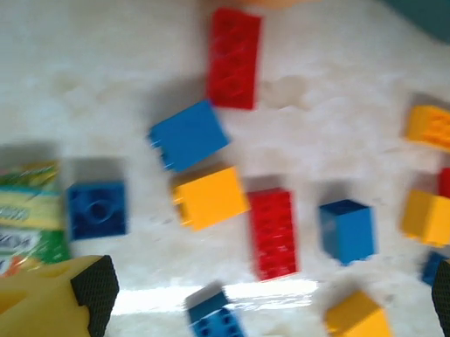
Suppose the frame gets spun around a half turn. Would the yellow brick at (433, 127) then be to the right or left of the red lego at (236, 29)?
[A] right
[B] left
B
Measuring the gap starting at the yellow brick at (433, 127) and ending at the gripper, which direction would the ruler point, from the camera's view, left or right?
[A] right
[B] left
B
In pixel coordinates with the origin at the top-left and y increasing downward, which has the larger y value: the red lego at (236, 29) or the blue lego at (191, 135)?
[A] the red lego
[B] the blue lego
B
